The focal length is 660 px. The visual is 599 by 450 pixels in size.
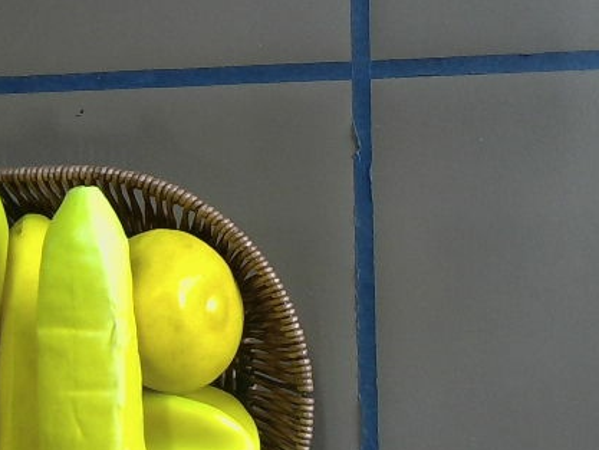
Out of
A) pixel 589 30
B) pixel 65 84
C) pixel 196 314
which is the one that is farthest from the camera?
pixel 65 84

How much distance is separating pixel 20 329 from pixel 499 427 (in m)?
0.244

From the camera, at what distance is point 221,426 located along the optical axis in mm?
315

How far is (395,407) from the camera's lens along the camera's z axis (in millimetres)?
363

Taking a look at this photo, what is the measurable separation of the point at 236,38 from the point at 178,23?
34 mm

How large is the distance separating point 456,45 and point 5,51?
0.839ft

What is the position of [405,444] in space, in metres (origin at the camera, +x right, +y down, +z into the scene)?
(0.058, 0.120, 0.363)

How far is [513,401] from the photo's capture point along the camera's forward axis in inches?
13.95

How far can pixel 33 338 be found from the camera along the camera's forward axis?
0.300 meters

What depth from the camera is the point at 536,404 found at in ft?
1.157

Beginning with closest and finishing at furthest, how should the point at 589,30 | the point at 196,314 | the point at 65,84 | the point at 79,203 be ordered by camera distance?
the point at 79,203 → the point at 196,314 → the point at 589,30 → the point at 65,84

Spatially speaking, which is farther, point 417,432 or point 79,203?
point 417,432

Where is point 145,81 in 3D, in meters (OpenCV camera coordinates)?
(-0.086, -0.081, 0.377)

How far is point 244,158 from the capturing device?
371 mm

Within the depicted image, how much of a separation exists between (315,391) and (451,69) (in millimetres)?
191

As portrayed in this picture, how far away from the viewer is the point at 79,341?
262mm

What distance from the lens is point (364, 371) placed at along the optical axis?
365mm

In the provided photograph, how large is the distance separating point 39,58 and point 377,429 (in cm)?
28.2

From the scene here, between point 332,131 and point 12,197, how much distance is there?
17.0 centimetres

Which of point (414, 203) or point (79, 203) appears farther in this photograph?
point (414, 203)

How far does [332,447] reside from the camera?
0.368 m

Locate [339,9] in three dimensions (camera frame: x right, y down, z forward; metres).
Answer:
(0.022, -0.118, 0.360)

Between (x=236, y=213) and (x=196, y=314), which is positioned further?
(x=236, y=213)
